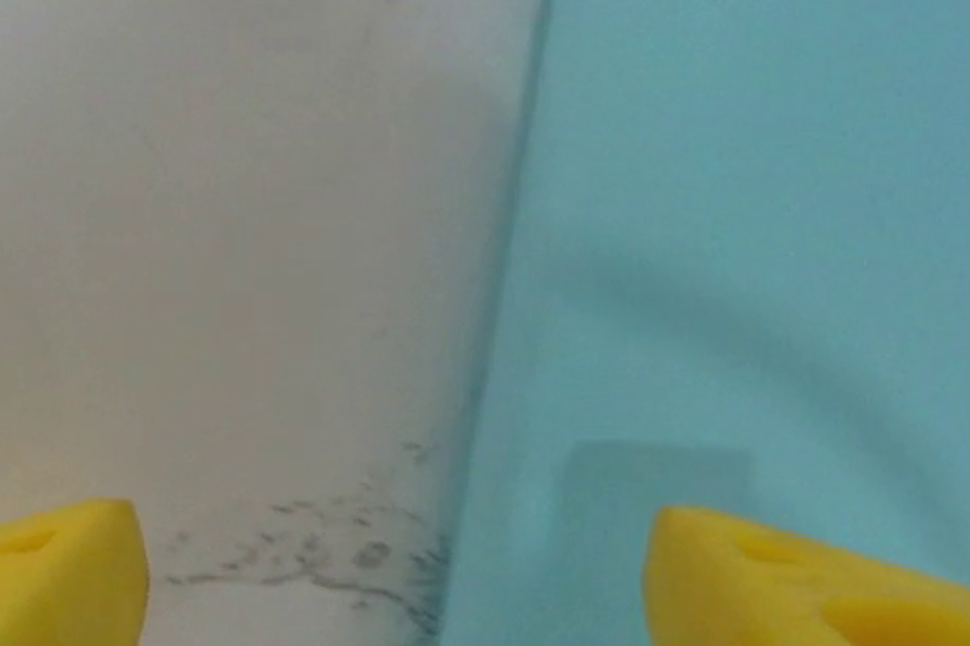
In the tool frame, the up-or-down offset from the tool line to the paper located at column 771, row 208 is 0.6 inches up.
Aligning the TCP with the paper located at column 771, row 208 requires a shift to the right.
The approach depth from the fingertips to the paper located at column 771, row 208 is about 2.4 inches.
